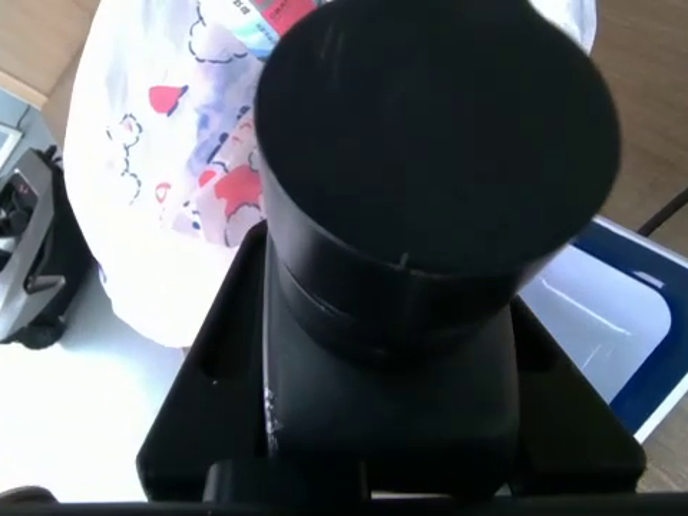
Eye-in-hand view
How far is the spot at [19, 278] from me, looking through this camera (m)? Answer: Around 1.464 metres.
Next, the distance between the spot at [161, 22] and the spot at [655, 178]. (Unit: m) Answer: Roughly 0.311 metres in a straight line.
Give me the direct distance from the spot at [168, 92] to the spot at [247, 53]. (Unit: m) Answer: 0.071 metres or so.
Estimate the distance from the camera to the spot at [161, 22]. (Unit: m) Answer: 0.311 metres.
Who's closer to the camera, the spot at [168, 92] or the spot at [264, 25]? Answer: The spot at [264, 25] is nearer.
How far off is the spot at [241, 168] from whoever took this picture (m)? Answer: It's 0.360 metres away.
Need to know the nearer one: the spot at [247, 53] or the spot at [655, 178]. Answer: The spot at [655, 178], by the look of it.
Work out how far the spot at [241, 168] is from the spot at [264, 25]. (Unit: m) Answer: I get 0.118 metres.
